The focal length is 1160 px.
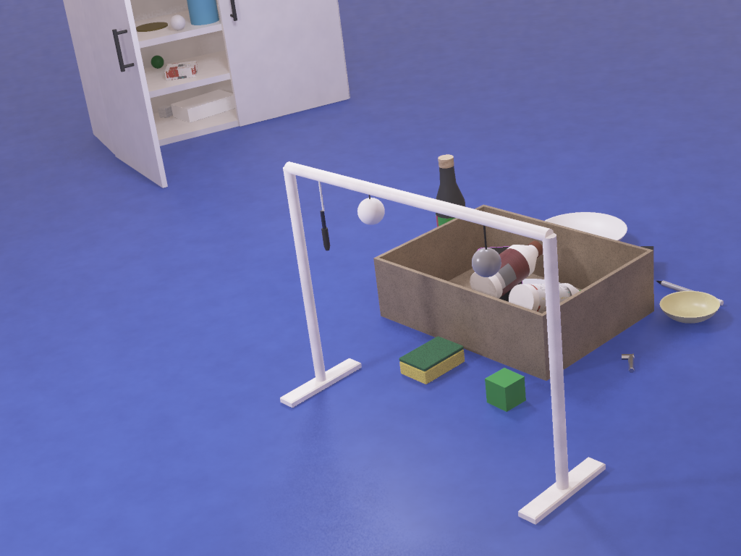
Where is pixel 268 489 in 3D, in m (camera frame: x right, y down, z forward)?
(-0.151, 0.313, 1.714)

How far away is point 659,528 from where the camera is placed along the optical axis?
1531 mm

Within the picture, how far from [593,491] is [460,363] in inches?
16.55

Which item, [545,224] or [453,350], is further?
[545,224]

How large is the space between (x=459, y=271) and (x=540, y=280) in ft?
0.589

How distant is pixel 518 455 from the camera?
171.9 cm

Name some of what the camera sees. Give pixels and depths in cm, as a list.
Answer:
- sponge (432, 360): 194.3 cm
- hex key (630, 361): 190.9 cm

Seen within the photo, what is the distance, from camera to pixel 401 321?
84.18 inches

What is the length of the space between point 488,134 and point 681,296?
1093 millimetres

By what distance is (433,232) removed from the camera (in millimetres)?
2211

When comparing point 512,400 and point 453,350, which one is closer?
point 512,400

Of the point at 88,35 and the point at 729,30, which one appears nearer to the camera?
the point at 88,35

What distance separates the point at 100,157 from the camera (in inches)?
128.32

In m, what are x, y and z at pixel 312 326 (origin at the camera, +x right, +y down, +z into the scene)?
(-0.096, 0.081, 1.914)

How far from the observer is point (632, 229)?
2405 mm

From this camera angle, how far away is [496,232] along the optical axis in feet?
7.522

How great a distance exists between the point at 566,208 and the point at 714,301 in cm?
57.3

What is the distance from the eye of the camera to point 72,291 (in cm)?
244.6
